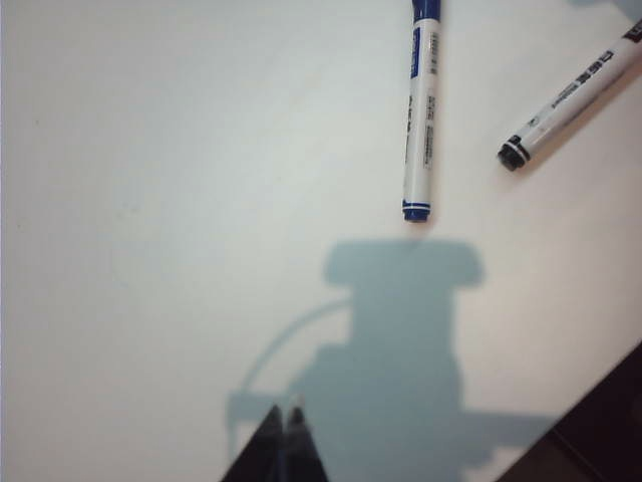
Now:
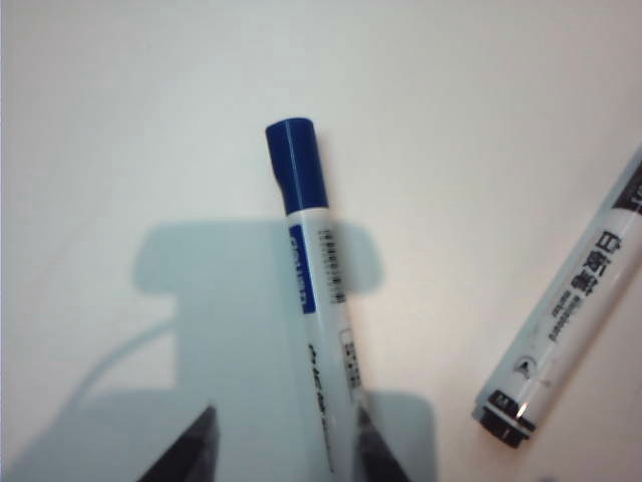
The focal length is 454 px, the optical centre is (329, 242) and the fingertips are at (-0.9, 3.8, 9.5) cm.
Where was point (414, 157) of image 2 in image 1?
out of view
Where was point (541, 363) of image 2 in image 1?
[541, 119]
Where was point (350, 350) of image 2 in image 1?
[431, 100]
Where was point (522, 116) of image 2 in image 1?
out of view
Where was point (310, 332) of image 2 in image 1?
[412, 87]
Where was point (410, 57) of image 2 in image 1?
out of view
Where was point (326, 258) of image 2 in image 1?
[430, 48]
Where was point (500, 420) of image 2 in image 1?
[508, 147]
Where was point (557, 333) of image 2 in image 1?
[556, 104]
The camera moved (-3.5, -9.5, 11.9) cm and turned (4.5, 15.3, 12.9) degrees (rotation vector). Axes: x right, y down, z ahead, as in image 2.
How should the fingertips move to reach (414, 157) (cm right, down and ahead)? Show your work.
Match in image 1: out of view, so can't triangulate
Depth by eye ~ 16.0 cm
Right of the camera = (x - centre x) * depth / focal length = (414 - 329) * 16.0 / 454 = 3.0 cm
Down from the camera = (y - centre y) * depth / focal length = (157 - 242) * 16.0 / 454 = -3.0 cm
From the fingertips = (right, down, depth) - fingertips = (3.0, -3.0, 16.0) - (-0.9, 3.8, 9.5) = (3.9, -6.8, 6.5) cm
Is that point where the fingertips would close? no
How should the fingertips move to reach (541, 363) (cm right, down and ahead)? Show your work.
Match in image 1: (541, 119)
Lens distortion: small
With the camera's turn undone = (541, 119) rotated by (-4.5, -15.3, -12.9) degrees = (380, 137)
Disparity in y = 137 - 363 = -226 px
Pixels from centre = 137 - 242 = -105 px
Depth = (focal length * move down - pixels from centre * move ahead) / disparity = (454 * (-9.5) - (-105) * 11.9) / (-226) = (-4313 - (-1249.5)) / (-226) = -3063.5 / (-226) = 13.6 cm
Right of the camera = (x - centre x) * depth / focal length = (541 - 329) * 13.6 / 454 = 6.4 cm
Down from the camera = (y - centre y) * depth / focal length = (363 - 242) * 13.6 / 454 = 3.6 cm
From the fingertips = (right, down, depth) - fingertips = (6.4, 3.6, 13.6) - (-0.9, 3.8, 9.5) = (7.3, -0.2, 4.1) cm
Is that point where the fingertips would close? no
